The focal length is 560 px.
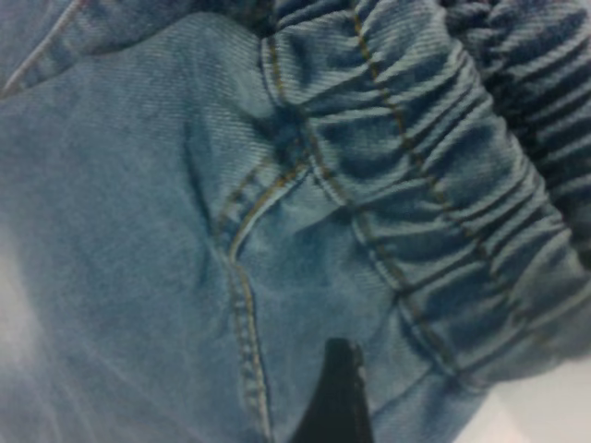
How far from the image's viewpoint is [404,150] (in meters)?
0.125

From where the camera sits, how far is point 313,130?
135mm

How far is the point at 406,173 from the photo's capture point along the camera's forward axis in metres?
0.126

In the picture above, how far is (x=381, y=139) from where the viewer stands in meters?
0.127

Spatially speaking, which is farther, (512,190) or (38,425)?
(38,425)

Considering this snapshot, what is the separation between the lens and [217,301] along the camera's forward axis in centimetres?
18.9

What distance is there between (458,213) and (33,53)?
162 millimetres

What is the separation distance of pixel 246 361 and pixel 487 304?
0.292 feet

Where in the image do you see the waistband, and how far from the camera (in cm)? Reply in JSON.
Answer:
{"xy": [443, 212], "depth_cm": 12.5}

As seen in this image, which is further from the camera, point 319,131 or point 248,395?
point 248,395

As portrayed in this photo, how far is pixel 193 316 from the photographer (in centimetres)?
19.9

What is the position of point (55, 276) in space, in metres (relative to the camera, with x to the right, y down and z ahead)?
(-0.101, 0.021, 0.244)

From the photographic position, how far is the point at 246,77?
0.146m

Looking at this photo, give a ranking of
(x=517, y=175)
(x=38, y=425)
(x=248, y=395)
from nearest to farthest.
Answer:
(x=517, y=175)
(x=248, y=395)
(x=38, y=425)

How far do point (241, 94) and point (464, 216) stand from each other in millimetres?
65

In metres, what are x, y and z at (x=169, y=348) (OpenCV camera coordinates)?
(-0.045, 0.046, 0.211)

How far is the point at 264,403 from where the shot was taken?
18.8 cm

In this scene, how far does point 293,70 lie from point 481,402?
94mm
